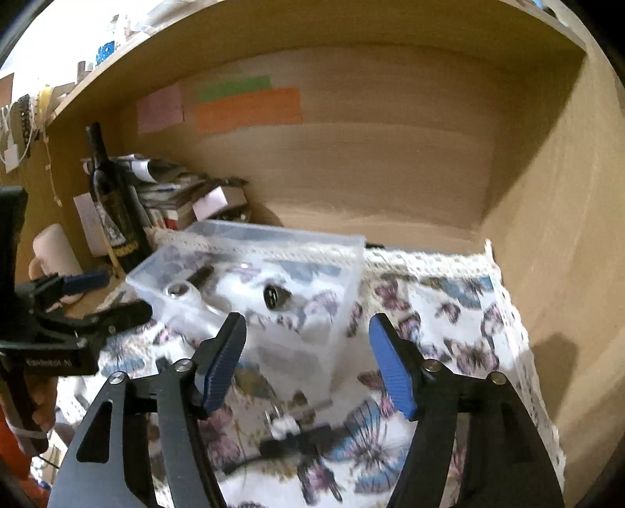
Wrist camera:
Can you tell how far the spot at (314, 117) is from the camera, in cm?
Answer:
32.6
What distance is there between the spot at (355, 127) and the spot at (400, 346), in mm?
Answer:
334
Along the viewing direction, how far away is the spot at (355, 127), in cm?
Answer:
32.1
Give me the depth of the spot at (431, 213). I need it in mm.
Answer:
363
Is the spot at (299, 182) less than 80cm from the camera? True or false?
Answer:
True
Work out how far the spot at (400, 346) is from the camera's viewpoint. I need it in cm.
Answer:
8.5
